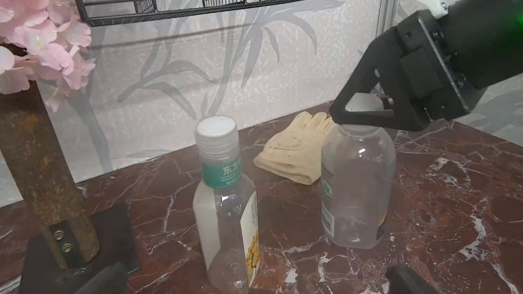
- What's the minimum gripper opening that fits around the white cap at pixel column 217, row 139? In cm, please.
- 4.0 cm.
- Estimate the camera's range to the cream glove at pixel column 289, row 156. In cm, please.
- 55.9 cm.
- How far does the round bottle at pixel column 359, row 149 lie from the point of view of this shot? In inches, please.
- 10.0 in.
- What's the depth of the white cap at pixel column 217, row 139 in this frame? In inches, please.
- 9.8 in.
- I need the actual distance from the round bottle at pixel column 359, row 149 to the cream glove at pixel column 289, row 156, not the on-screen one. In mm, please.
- 309 mm.
